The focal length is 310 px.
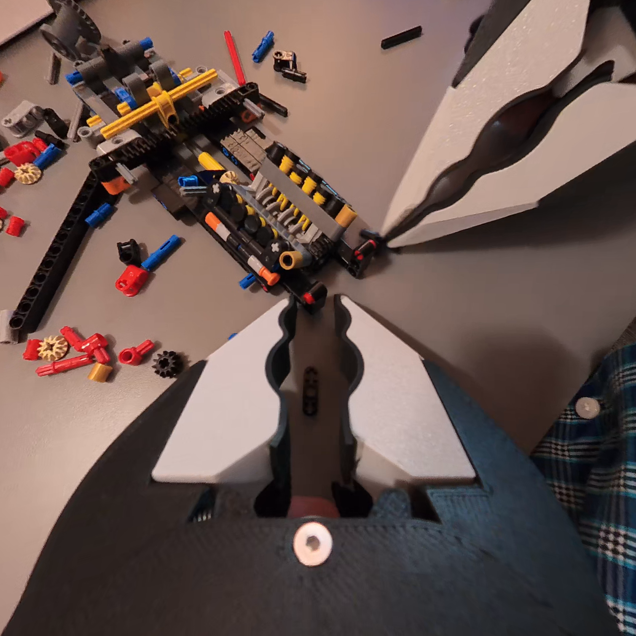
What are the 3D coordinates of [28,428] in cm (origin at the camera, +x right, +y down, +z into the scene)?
(-13.4, 5.2, 13.9)

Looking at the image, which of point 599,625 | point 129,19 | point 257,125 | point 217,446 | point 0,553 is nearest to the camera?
point 599,625

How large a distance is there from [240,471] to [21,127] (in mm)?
248

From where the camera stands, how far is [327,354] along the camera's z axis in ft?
0.506

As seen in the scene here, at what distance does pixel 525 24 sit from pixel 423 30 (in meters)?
0.150

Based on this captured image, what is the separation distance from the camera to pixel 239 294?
0.533ft

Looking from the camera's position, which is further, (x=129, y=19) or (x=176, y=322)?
(x=129, y=19)

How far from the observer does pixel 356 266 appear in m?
0.157

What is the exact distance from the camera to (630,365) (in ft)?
0.414

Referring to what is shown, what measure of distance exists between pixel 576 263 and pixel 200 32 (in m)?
0.282

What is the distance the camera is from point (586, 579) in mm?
47

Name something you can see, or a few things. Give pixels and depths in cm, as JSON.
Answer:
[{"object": "short black beam", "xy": [309, 391], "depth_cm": 14.6}, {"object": "long black beam", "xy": [52, 259], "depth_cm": 15.7}, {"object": "black gear", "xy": [166, 362], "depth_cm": 14.7}, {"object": "plaid sleeve", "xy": [622, 460], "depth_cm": 10.6}, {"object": "red pin", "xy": [308, 298], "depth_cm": 14.4}, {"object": "lego model", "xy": [274, 211], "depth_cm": 15.4}]

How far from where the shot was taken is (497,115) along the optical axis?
124mm

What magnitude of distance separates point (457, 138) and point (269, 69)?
151mm

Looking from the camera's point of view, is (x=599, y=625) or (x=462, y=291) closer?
(x=599, y=625)

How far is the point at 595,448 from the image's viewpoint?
0.431ft

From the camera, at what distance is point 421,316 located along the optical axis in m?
0.162

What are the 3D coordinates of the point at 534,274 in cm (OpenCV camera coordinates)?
(11.9, -2.3, 17.1)
